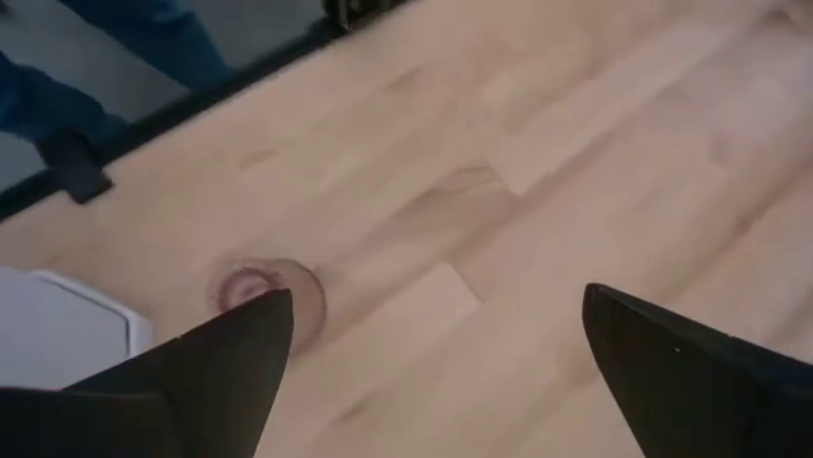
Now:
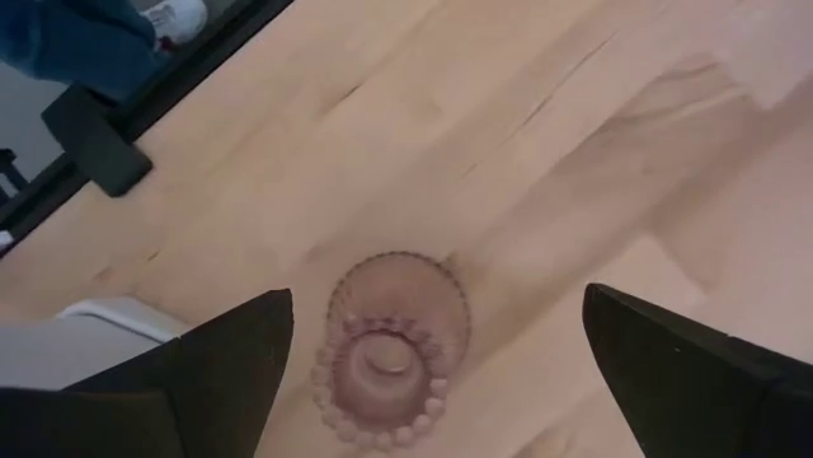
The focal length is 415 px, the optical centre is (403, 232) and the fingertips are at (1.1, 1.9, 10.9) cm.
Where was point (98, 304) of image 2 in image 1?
[53, 273]
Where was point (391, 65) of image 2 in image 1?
[297, 144]
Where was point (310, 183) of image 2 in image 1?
[228, 210]
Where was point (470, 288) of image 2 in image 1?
[329, 288]
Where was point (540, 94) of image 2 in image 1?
[387, 171]
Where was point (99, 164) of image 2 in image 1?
[72, 179]
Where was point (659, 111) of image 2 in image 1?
[456, 190]
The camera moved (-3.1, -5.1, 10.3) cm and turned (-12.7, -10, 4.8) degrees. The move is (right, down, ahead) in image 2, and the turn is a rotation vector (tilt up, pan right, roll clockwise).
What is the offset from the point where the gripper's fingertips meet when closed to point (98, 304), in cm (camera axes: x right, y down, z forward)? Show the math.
In image 1: (53, 273)
Lens distortion: small
Without the rotation = (53, 273) rotated by (12.7, 10, -4.8) degrees = (163, 204)
Shift in y = 204 - 304 = -100 px
Pixels from centre = 204 - 232 = -28 px
Depth = (focal length × move down - pixels from centre × move ahead) / shift = (415 × (-5.1) - (-28) × 10.3) / (-100) = (-2116.5 - (-288.4)) / (-100) = -1828.1 / (-100) = 18.3 cm
Right of the camera ≈ -13.6 cm
Down from the camera ≈ 3.2 cm
Offset = (right, down, depth) - fingertips = (-13.6, 3.2, 18.3) - (1.1, 1.9, 10.9) = (-14.7, 1.3, 7.4) cm
Is that point where the fingertips would close? no
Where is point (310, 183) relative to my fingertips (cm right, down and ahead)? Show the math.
In image 1: (228, 210)
Lens distortion: small
Without the rotation = (228, 210) rotated by (12.7, 10, -4.8) degrees = (299, 131)
Shift in y = 131 - 183 = -52 px
Pixels from centre = 131 - 232 = -101 px
Depth = (focal length × move down - pixels from centre × move ahead) / shift = (415 × (-5.1) - (-101) × 10.3) / (-52) = (-2116.5 - (-1040.3)) / (-52) = -1076.2 / (-52) = 20.7 cm
Right of the camera = (x - centre x) × depth / focal length = (310 - 403) × 20.7 / 415 = -4.6 cm
Down from the camera = (y - centre y) × depth / focal length = (183 - 232) × 20.7 / 415 = -2.4 cm
Offset = (right, down, depth) - fingertips = (-4.6, -2.4, 20.7) - (1.1, 1.9, 10.9) = (-5.7, -4.3, 9.8) cm
Is that point where the fingertips would close? no
